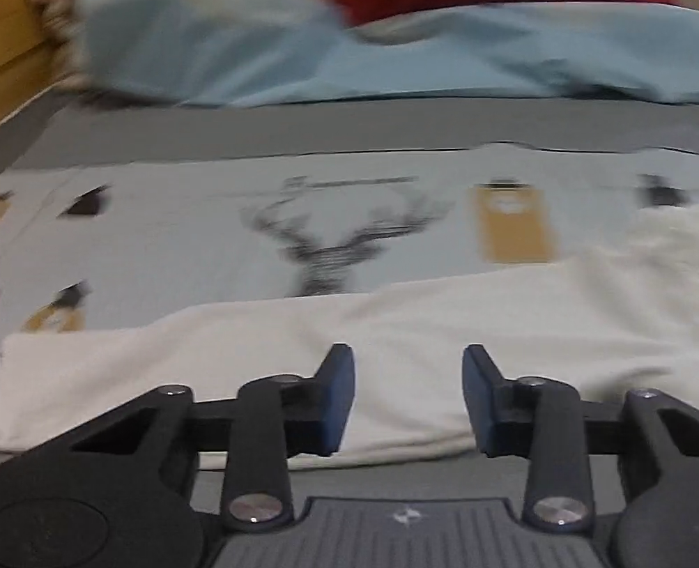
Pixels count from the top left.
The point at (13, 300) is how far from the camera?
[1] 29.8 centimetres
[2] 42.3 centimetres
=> 2
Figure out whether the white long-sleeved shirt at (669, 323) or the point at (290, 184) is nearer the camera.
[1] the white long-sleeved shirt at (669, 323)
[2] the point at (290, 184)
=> 1
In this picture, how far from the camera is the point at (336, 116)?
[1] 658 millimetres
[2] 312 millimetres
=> 1
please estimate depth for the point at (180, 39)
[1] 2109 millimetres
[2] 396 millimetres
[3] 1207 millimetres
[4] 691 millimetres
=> 4
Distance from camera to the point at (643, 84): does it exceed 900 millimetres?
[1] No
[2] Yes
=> 1
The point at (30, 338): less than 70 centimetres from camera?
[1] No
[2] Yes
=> 2
